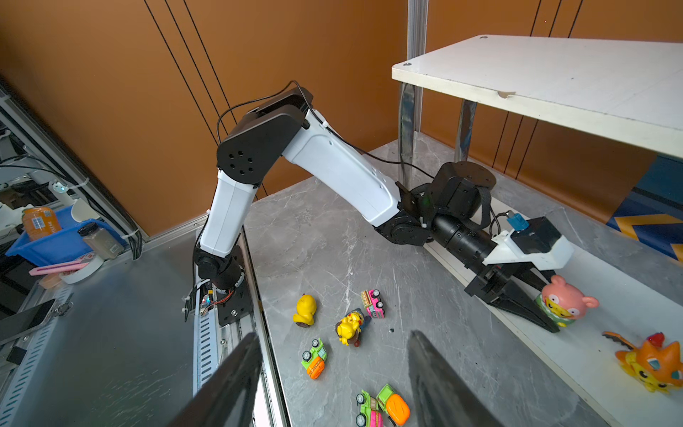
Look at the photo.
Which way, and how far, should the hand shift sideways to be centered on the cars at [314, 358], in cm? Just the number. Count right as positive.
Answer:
-2.9
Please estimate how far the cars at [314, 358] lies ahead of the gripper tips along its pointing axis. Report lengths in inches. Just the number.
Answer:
7.3
